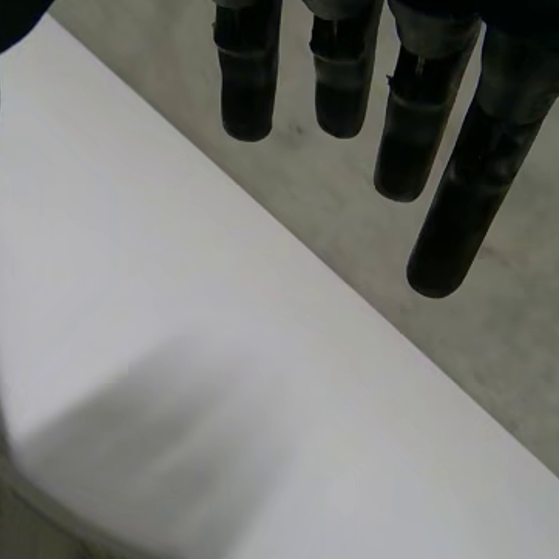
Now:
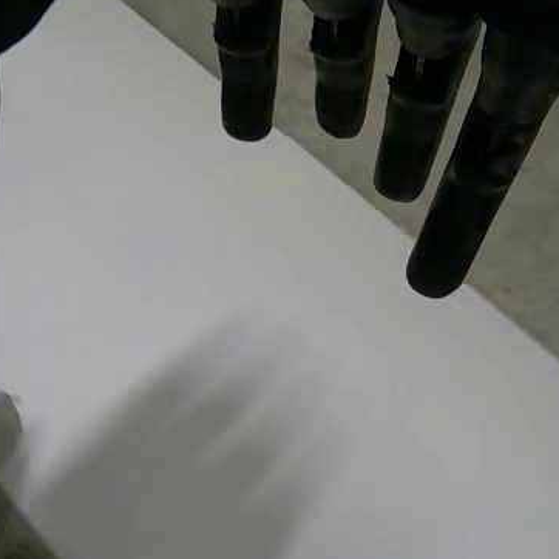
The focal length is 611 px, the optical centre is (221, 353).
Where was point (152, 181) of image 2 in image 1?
[139, 264]
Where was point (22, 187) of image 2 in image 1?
[5, 275]
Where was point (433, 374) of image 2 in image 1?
[420, 476]
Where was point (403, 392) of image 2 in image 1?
[395, 501]
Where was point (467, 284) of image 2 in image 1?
[440, 369]
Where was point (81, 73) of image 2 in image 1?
[63, 140]
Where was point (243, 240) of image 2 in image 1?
[232, 330]
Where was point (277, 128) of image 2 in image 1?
[256, 201]
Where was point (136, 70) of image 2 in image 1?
[119, 137]
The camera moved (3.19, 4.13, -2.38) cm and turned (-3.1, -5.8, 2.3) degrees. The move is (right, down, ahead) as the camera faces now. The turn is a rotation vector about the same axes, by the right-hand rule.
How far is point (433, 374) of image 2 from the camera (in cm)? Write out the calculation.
Same point in image 1: (420, 476)
Lens distortion: small
Corrected for the turn = (420, 476) rotated by (3.1, 5.8, -2.3) degrees = (493, 437)
Disparity in y = 437 - 374 = 63 px
Pixels from centre = 437 - 353 = 84 px
Depth = (focal length * move down - pixels from centre * move ahead) / disparity = (611 * 4.13 - 84 * (-2.38)) / 63 = (2523.43 - (-199.92)) / 63 = 2723.35 / 63 = 43.2 cm
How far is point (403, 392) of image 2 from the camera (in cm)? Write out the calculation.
Same point in image 1: (395, 501)
Lens distortion: small
Corrected for the turn = (395, 501) rotated by (3.1, 5.8, -2.3) degrees = (467, 462)
Disparity in y = 462 - 392 = 70 px
Pixels from centre = 462 - 353 = 109 px
Depth = (focal length * move down - pixels from centre * move ahead) / disparity = (611 * 4.13 - 109 * (-2.38)) / 70 = (2523.43 - (-259.42)) / 70 = 2782.85 / 70 = 39.8 cm
